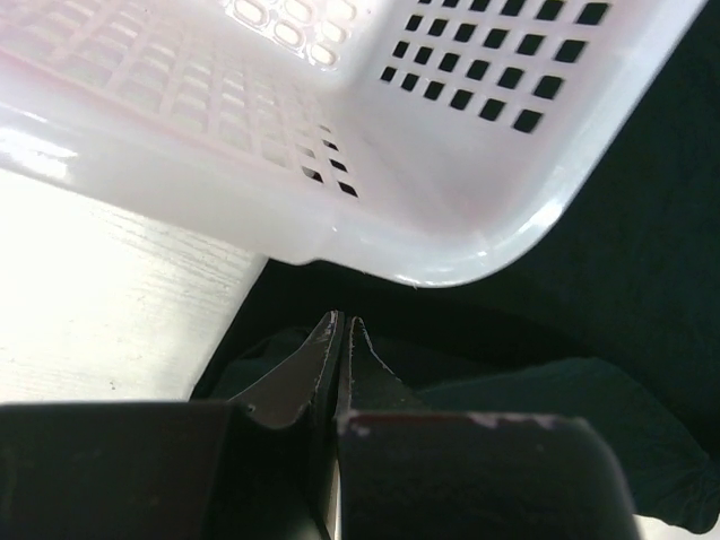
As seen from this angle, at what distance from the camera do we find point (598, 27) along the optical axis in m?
0.117

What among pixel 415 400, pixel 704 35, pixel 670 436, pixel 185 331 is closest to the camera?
pixel 415 400

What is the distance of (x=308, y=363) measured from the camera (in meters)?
0.098

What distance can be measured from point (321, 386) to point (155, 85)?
8.0 cm

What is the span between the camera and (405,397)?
0.080 metres

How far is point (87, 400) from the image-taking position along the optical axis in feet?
0.701

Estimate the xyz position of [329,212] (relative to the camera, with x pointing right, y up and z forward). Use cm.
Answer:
(-0.7, 1.3, 10.2)

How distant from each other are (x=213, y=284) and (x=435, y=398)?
0.539 feet

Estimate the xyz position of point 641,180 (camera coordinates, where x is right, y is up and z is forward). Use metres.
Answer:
(0.180, 0.057, 0.281)

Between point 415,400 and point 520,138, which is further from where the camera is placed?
point 520,138

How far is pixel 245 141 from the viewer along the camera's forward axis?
0.349 feet

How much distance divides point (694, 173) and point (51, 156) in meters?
0.356

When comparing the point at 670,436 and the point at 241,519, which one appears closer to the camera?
the point at 241,519

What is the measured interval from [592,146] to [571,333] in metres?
0.238

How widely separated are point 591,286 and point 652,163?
0.286 feet

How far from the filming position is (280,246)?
101mm

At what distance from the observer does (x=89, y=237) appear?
0.183 meters

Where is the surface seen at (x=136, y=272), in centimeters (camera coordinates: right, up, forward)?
(-10.0, -0.1, 19.5)

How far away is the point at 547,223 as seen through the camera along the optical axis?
0.123 metres

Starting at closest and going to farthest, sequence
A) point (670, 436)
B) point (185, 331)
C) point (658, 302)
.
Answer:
point (185, 331) < point (658, 302) < point (670, 436)

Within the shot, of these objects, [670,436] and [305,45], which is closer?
[305,45]

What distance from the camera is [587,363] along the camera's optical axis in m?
0.343

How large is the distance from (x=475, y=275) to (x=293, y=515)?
0.081 meters
